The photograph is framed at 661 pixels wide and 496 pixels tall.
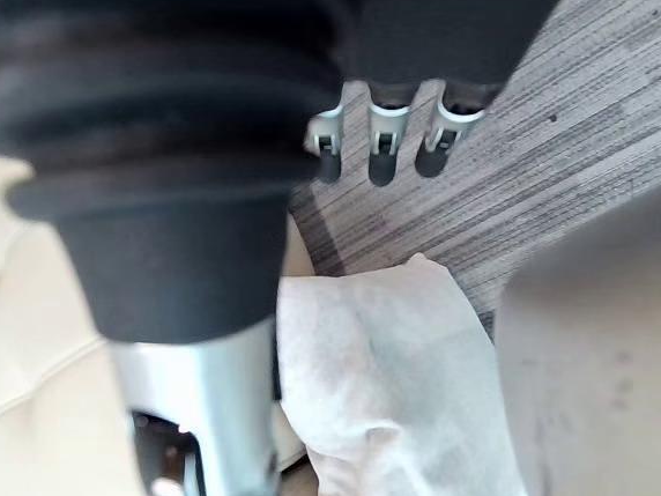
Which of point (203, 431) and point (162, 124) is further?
point (203, 431)

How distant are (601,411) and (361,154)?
0.61 m

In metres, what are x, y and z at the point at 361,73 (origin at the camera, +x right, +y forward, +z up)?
(0.006, 0.072, 0.035)

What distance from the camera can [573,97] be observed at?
0.52 metres

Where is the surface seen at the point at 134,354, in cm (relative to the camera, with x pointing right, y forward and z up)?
(-3.4, 6.0, -1.8)

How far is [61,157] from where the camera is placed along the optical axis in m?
0.04

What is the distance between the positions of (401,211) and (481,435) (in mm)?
384

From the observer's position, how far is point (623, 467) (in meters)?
0.09

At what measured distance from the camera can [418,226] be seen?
604 millimetres

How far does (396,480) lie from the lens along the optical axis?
27.3 cm

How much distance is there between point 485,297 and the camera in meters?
0.54

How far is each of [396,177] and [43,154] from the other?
0.62m

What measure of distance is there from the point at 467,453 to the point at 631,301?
0.833 ft

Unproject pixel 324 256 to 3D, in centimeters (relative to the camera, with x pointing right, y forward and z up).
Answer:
(-1.3, 68.4, -1.5)

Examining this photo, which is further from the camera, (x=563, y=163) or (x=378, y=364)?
(x=563, y=163)

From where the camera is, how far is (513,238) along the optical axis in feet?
1.76

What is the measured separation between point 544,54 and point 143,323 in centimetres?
67.8

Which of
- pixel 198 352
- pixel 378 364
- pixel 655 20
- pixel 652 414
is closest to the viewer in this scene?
pixel 198 352

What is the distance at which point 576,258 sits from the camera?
13.3 centimetres

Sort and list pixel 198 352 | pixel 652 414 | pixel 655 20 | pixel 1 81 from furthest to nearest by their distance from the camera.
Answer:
pixel 655 20 → pixel 652 414 → pixel 198 352 → pixel 1 81

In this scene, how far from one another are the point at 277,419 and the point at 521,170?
494mm

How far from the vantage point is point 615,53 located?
505 mm

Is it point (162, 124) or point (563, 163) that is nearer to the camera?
point (162, 124)
